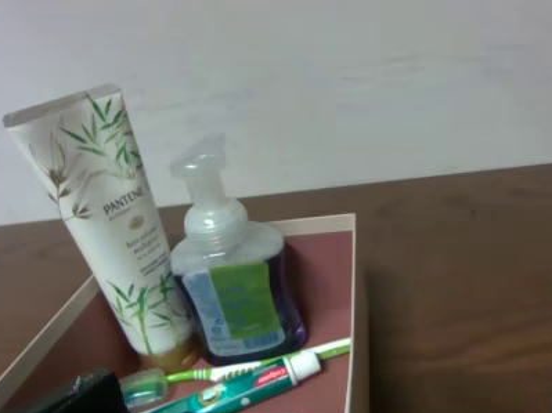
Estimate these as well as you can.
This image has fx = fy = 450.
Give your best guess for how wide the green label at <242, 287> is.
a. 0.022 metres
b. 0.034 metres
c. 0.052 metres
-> b.
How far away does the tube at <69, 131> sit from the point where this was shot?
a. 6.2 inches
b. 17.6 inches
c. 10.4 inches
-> c.
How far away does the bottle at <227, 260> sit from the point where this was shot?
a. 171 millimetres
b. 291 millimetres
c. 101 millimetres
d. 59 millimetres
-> b.
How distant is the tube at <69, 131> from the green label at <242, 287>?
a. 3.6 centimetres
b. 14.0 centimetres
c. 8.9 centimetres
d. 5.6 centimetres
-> b.
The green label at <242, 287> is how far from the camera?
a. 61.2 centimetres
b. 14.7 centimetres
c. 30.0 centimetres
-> c.
